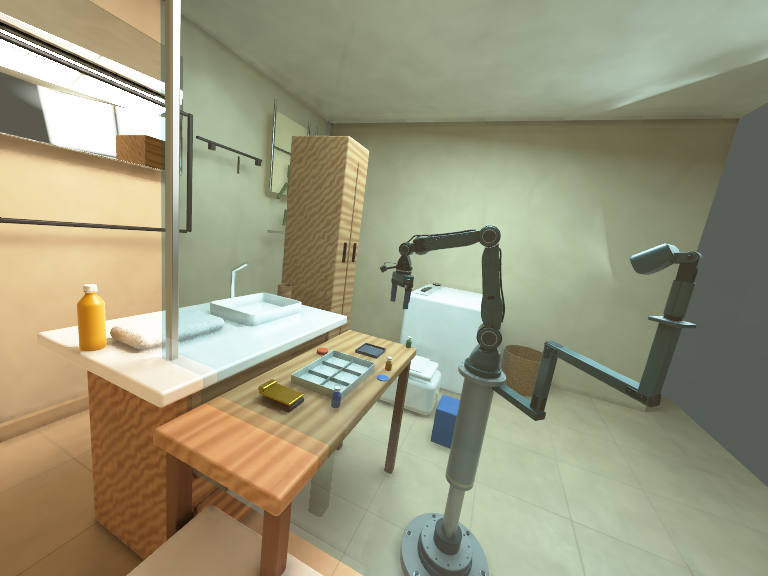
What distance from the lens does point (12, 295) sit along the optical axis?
1.583 meters

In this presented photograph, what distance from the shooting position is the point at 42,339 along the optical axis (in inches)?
40.85

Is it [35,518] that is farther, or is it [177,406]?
[35,518]

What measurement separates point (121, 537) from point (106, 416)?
1.737 feet

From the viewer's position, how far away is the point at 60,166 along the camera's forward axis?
5.433 ft

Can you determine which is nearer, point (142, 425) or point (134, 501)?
point (142, 425)

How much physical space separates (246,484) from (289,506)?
125 mm

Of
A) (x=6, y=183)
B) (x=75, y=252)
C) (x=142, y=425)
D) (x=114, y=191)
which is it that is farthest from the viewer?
(x=114, y=191)

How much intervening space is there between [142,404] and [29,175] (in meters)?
1.545

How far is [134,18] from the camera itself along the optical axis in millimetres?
1828

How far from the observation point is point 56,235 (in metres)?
1.694

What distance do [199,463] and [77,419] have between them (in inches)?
73.11

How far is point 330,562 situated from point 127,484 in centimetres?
86.8

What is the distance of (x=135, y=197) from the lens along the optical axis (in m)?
2.010

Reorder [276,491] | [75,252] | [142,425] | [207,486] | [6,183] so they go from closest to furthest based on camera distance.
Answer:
[276,491] < [142,425] < [207,486] < [6,183] < [75,252]

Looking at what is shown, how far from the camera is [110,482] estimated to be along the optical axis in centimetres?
117.7

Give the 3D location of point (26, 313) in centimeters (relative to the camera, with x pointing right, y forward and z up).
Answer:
(-200.8, 164.3, -14.3)

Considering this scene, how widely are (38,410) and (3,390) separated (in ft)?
0.743

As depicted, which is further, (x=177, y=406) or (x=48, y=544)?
(x=48, y=544)

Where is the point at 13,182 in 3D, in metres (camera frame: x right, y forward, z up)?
(-1.916, 1.513, 0.546)

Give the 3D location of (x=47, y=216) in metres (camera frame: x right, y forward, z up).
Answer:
(-1.894, 1.646, 0.402)

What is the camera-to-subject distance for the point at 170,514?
0.856 m

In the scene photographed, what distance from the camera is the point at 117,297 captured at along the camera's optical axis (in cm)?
202.4
